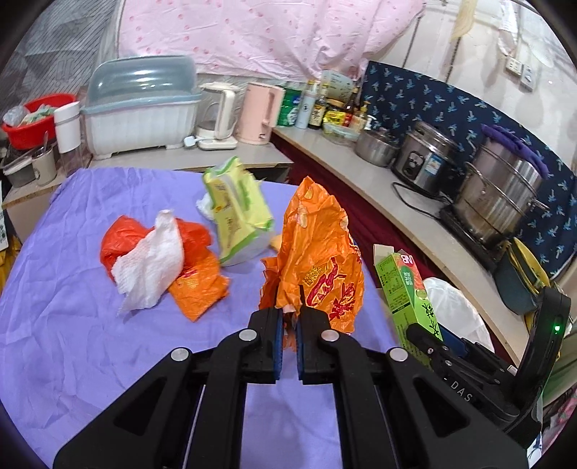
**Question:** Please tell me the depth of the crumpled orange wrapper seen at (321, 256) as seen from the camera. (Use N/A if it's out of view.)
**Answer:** 127 mm

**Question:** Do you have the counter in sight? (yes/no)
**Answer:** Yes

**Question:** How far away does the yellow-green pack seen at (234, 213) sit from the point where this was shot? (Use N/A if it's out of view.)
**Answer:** 285 mm

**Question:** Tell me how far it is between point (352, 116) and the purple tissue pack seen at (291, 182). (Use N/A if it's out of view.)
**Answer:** N/A

